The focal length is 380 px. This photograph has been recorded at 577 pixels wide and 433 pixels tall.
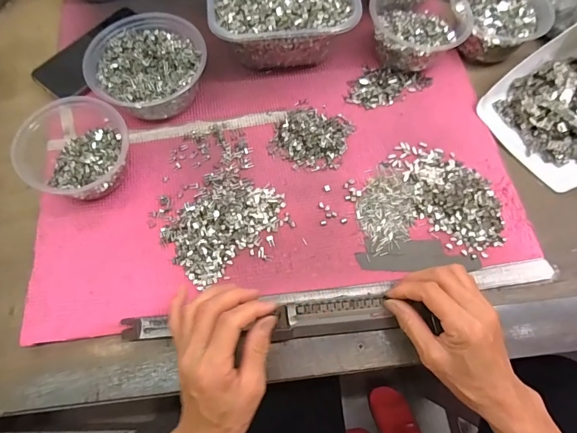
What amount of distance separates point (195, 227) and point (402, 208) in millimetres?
221

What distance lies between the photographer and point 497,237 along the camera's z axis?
402 millimetres

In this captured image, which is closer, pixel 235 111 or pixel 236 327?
pixel 236 327

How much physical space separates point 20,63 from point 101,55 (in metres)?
0.181

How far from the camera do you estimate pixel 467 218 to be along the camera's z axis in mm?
405

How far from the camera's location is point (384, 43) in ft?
1.496

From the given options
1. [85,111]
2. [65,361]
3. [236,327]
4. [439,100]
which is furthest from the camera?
[439,100]

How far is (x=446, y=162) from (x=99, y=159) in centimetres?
38.2

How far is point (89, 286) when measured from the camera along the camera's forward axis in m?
0.380

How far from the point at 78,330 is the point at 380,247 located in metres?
0.313

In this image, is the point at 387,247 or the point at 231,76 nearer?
the point at 387,247

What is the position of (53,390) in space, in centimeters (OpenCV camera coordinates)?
(-22.3, 16.5, 35.1)

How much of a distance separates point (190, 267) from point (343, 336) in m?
0.169

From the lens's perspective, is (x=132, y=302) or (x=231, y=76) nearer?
(x=132, y=302)

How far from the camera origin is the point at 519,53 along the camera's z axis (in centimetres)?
50.3

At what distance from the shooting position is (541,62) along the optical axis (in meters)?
0.476

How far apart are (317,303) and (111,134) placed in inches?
11.35

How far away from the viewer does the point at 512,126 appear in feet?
1.510

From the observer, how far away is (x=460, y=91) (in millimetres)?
481

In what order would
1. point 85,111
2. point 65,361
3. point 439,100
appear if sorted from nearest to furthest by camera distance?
point 65,361
point 85,111
point 439,100

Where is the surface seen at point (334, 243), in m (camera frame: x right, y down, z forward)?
(0.048, 0.029, 0.402)

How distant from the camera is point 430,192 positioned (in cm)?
41.7

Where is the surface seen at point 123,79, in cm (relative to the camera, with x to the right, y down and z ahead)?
(-19.2, -15.9, 43.7)
